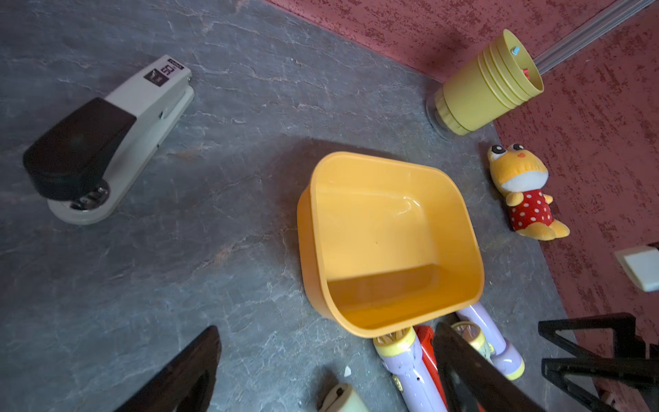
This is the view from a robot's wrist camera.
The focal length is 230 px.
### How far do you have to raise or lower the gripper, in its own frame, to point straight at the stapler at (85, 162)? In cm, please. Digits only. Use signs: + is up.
4.6

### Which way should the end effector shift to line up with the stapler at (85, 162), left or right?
left

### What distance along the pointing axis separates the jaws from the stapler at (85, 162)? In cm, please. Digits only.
7.4

